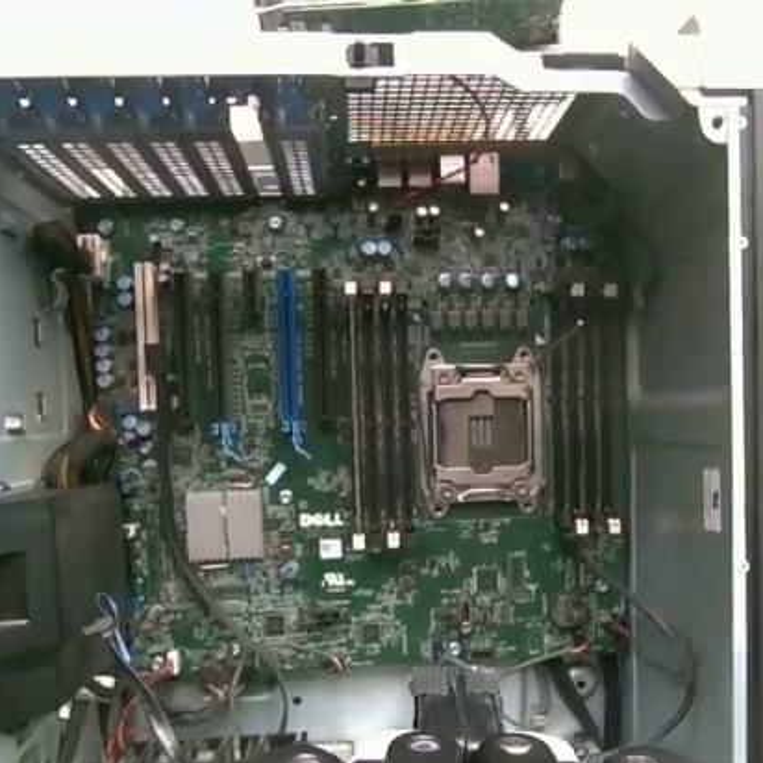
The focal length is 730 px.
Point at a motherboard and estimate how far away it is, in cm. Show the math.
Position in the image: (393, 436)
Endpoints: (350, 202), (376, 664)
Apparent size = √((376 - 350)² + (664 - 202)²) = 463 px
Physical size ≈ 28.1 cm
Distance = focal length × physical size / apparent size = 730 × 28.1 / 463 = 44.3 cm
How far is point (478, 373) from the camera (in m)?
0.44
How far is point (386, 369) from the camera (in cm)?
44.0
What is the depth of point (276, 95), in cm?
31.7
